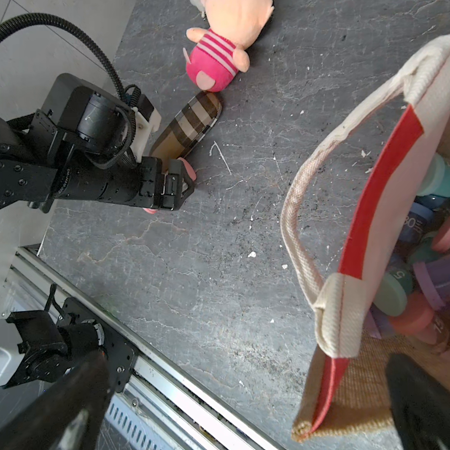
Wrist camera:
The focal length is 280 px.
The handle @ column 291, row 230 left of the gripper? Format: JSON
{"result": false}

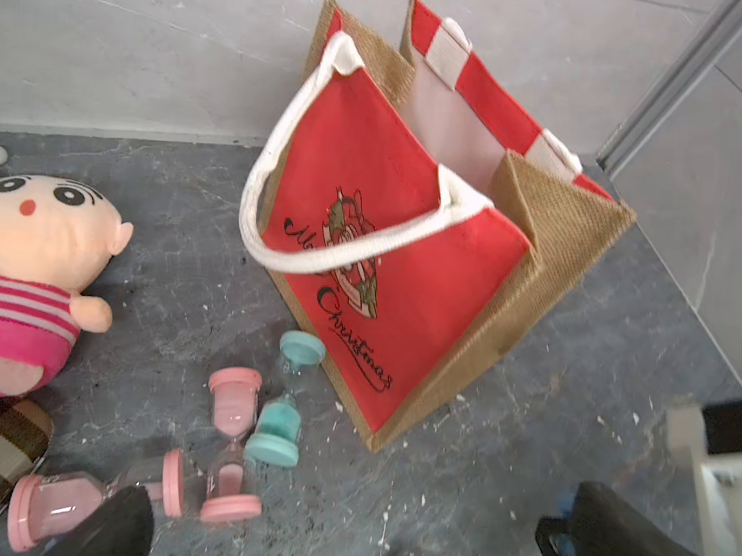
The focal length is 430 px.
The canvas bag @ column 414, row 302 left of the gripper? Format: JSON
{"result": false}

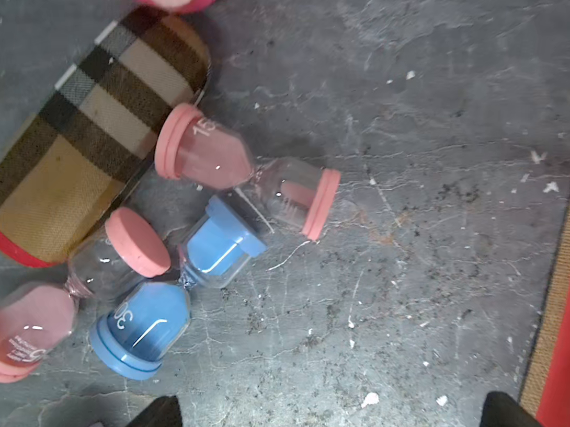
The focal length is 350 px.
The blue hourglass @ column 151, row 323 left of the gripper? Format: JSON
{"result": true}

